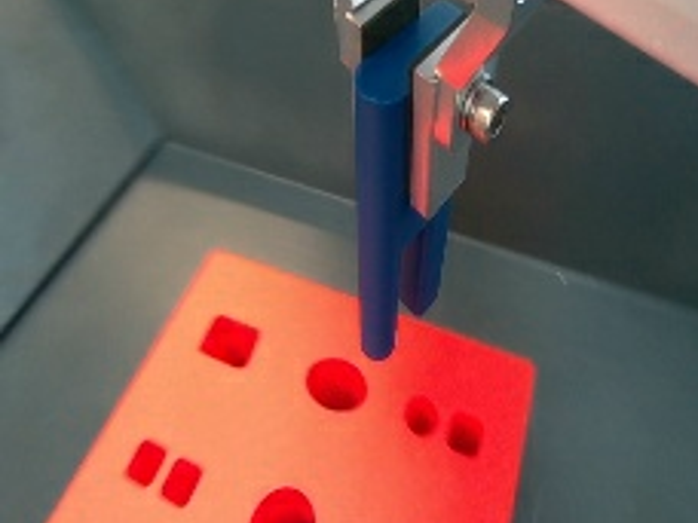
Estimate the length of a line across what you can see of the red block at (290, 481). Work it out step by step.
Real size ≈ 23.3 cm
Endpoints: (92, 448), (509, 519)
Size in the image = √((509 − 92)² + (519 − 448)²) = 423 px
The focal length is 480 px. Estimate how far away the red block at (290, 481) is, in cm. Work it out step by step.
Depth = focal length × real size ÷ size in the image = 480 × 23.3 ÷ 423 = 26.4 cm
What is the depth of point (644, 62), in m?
0.297
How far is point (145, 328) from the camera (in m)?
0.375
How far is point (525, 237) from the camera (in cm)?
38.2
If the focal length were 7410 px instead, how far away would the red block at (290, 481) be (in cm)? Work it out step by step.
Depth = focal length × real size ÷ size in the image = 7410 × 23.3 ÷ 423 = 408.2 cm
